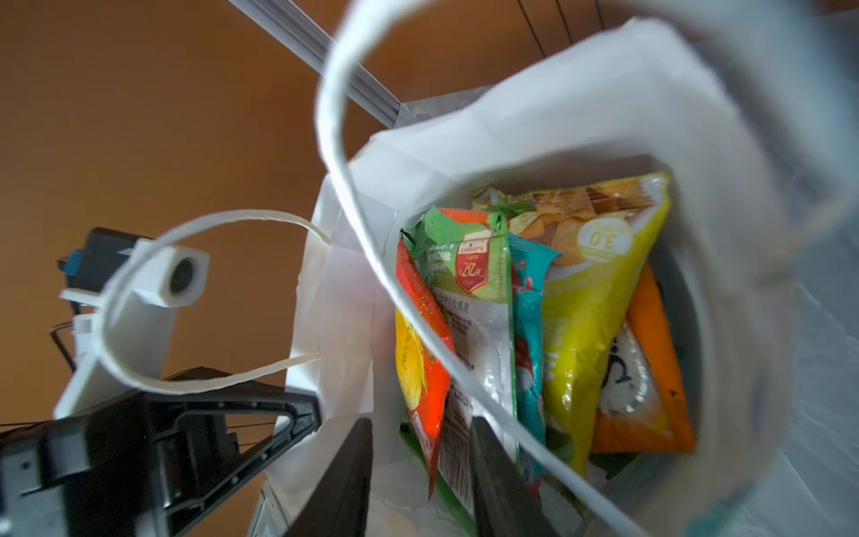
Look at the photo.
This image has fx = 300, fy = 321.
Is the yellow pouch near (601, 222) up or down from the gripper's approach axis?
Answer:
Up.
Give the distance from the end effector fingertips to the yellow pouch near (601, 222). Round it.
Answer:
12 centimeters.
